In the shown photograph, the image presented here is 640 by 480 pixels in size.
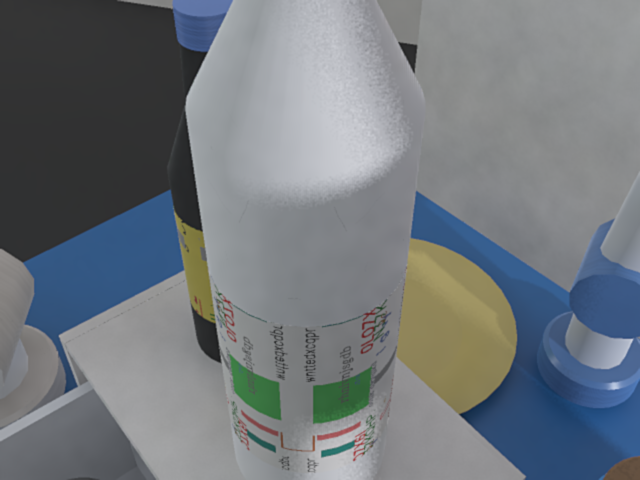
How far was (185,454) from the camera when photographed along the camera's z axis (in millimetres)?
427

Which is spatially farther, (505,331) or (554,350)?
(505,331)

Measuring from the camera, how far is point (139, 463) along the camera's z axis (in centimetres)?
57.4

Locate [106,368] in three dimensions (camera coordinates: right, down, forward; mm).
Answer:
(-135, 81, 470)

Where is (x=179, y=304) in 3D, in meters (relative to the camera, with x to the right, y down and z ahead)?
(-0.096, 0.044, 0.509)

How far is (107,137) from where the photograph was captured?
2513 millimetres

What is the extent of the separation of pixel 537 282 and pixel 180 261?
0.37 meters

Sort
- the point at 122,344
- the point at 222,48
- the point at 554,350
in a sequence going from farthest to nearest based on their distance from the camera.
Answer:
the point at 554,350 > the point at 122,344 > the point at 222,48

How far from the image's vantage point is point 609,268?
0.56 meters

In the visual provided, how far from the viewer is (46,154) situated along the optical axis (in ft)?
8.02

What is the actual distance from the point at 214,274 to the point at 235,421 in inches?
4.24

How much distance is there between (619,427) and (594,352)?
70 millimetres

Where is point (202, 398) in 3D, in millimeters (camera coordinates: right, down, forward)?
(-72, 97, 454)

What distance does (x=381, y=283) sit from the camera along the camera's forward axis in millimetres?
296

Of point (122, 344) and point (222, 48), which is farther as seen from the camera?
point (122, 344)

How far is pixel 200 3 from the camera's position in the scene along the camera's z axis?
33.2 centimetres

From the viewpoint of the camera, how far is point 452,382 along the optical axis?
0.65 m

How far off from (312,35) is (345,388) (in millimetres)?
164

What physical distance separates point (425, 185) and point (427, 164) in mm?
41

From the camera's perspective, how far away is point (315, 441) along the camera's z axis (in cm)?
35.5

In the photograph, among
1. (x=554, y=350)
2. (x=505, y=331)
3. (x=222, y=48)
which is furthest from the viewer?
(x=505, y=331)

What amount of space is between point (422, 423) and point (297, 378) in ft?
0.49

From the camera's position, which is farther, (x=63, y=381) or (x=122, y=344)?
(x=63, y=381)
